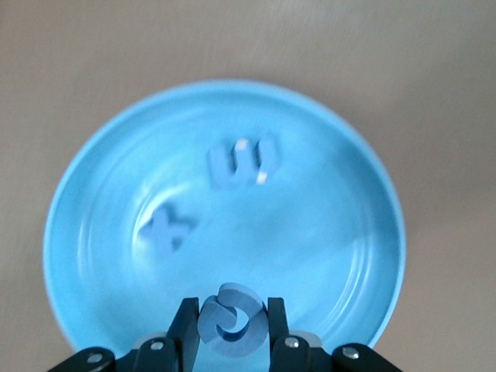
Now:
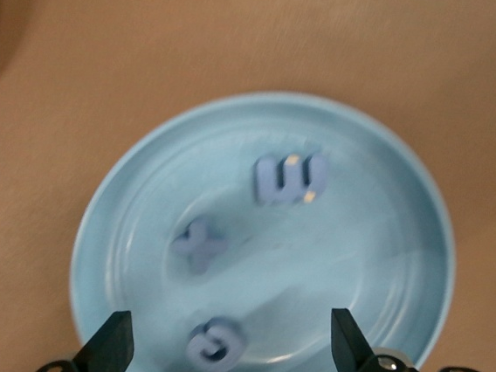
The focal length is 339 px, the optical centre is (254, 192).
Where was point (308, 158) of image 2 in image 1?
[258, 142]
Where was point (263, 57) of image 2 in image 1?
[208, 50]
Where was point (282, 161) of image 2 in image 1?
[233, 146]
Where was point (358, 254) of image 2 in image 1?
[317, 230]
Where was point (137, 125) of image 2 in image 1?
[98, 123]
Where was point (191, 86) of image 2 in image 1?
[144, 83]
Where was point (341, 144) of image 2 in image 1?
[288, 126]
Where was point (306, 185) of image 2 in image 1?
[257, 167]
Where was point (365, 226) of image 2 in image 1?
[321, 203]
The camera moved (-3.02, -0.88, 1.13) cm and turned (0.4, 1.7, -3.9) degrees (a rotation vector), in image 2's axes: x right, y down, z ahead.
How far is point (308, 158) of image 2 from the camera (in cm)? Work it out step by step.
Same point in image 1: (258, 142)
Lens distortion: small
Without the rotation = (258, 142) rotated by (-0.4, -1.7, 3.9) degrees = (251, 144)
Disparity in x = 251 - 308 = -57 px
Pixels from centre = 251 - 254 = -3 px
Depth = (focal length · move right - pixels from centre · move ahead) / disparity = (339 · (-3.02) - (-3) · 1.13) / (-57) = (-1023.78 - (-3.39)) / (-57) = -1020.39 / (-57) = 17.9 cm
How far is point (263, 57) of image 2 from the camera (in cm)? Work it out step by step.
Same point in image 1: (208, 50)
Lens distortion: small
Without the rotation = (208, 50) rotated by (-0.4, -1.7, 3.9) degrees = (208, 49)
Disparity in x = 208 - 263 = -55 px
Pixels from centre = 208 - 254 = -46 px
Depth = (focal length · move right - pixels from centre · move ahead) / disparity = (339 · (-3.02) - (-46) · 1.13) / (-55) = (-1023.78 - (-51.98)) / (-55) = -971.8 / (-55) = 17.7 cm
